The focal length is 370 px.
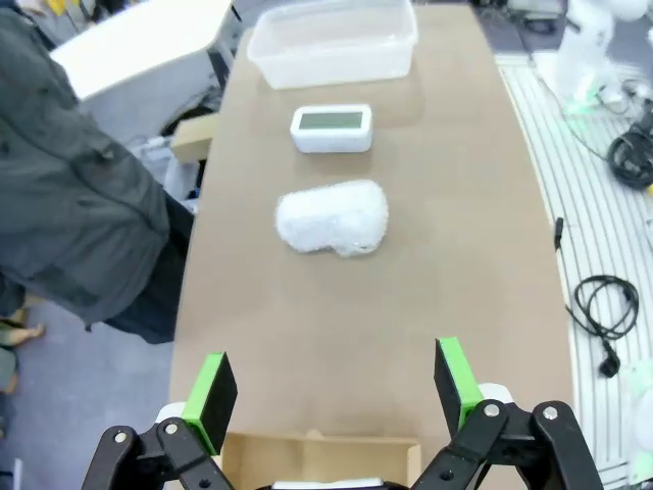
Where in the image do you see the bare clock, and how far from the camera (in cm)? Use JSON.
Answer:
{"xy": [332, 127], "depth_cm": 60.0}

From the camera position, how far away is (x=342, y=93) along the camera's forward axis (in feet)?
2.269

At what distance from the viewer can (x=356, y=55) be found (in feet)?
2.026

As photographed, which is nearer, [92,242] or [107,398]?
[92,242]

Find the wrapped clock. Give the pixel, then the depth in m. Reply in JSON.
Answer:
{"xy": [334, 216], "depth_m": 0.493}

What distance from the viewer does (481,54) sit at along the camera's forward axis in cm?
68.0

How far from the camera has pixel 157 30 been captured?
3.346 feet

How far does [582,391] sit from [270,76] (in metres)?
0.834

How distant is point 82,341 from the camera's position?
1653mm

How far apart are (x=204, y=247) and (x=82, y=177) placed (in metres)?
0.243

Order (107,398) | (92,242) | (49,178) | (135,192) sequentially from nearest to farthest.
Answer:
(49,178)
(92,242)
(135,192)
(107,398)

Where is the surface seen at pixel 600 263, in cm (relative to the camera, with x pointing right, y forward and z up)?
(53.3, 59.6, -2.5)

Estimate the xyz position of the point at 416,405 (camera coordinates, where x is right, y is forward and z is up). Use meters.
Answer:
(0.115, 0.453, -0.204)

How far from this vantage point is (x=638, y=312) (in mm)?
515

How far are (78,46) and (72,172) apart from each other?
130.1 centimetres

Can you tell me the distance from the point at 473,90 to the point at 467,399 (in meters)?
0.692

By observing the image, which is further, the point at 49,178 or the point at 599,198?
the point at 599,198

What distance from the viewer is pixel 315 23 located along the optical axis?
0.739 meters

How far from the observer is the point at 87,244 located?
506 millimetres
